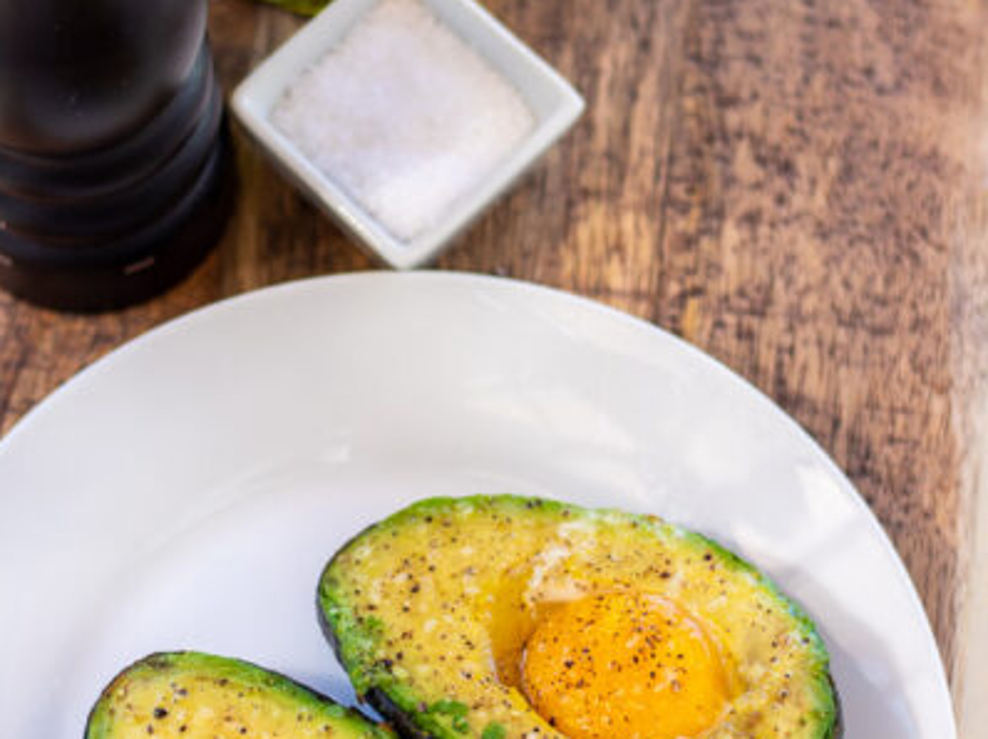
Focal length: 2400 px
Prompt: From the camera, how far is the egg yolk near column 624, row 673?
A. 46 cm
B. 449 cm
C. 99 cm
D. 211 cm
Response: A. 46 cm

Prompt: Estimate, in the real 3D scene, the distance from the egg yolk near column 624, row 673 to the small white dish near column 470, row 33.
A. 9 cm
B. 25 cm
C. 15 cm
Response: C. 15 cm

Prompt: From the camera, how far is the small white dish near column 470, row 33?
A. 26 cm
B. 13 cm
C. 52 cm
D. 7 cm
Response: C. 52 cm

